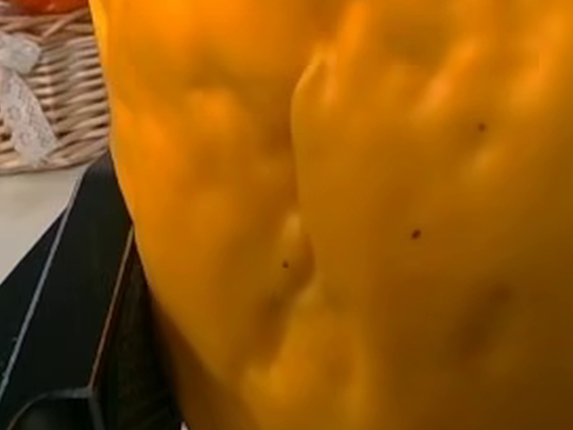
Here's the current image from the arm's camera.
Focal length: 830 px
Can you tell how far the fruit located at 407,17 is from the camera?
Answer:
approx. 5.2 centimeters
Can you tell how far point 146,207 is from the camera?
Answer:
approx. 6.3 centimeters
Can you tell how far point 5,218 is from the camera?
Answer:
approx. 47.8 centimeters
